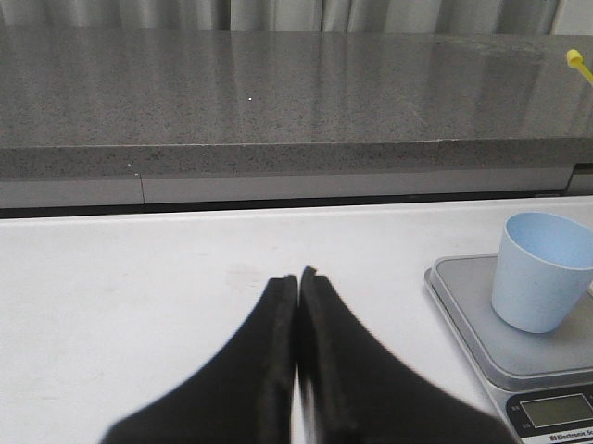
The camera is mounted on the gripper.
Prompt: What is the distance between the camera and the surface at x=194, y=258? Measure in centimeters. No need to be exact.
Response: 51

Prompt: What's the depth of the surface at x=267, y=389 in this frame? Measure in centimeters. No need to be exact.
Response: 7

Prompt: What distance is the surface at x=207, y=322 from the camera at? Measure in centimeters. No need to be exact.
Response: 43

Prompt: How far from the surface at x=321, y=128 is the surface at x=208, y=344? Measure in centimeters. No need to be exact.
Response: 31

